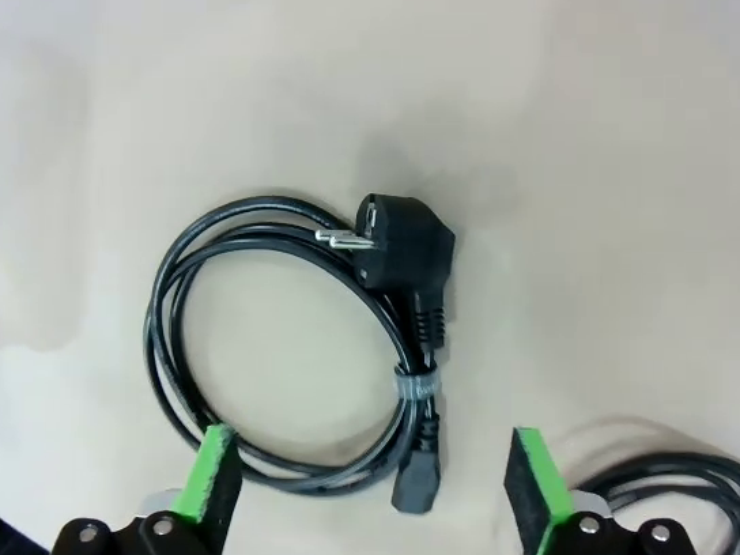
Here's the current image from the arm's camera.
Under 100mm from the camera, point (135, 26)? No.
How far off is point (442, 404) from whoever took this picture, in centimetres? 23.0cm.
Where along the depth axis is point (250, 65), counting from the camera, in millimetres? 204mm.
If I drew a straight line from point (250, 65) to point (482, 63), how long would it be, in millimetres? 101mm.
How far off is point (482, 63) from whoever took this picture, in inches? 7.1in.
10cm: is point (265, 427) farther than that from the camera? Yes.
